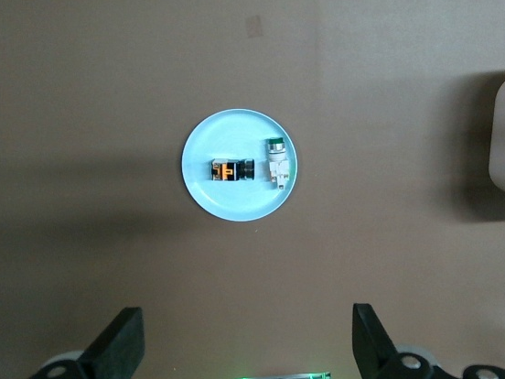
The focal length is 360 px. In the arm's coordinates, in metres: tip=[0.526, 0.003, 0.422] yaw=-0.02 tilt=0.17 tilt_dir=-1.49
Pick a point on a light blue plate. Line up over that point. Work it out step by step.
Light blue plate: pixel (234, 134)
Spot straight below the gripper: (261, 148)
Error right in the image ~ -0.044 m
Error up in the image ~ 0.025 m
Image right, in the arm's axes = (cos(yaw), sin(yaw)) = (cos(-0.02), sin(-0.02)) = (1.000, -0.020)
Image up, in the arm's axes = (-sin(yaw), cos(yaw)) = (0.020, 1.000)
Move = error right * image right + error up * image up = -0.044 * (1.000, -0.020) + 0.025 * (0.020, 1.000) = (-0.043, 0.026) m
Target = tip + move = (0.526, 0.003) + (-0.043, 0.026) = (0.483, 0.029) m
Distance to move = sqrt((-0.043)**2 + 0.026**2) = 0.050 m
Lined up before the move (within 0.02 m)? 0.050 >= 0.02, so no
